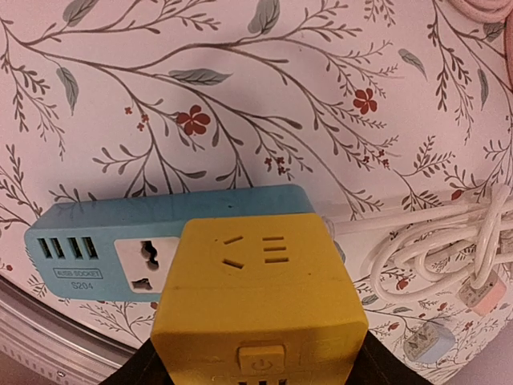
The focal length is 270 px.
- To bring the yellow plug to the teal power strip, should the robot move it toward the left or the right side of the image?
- left
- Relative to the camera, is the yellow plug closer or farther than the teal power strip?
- closer
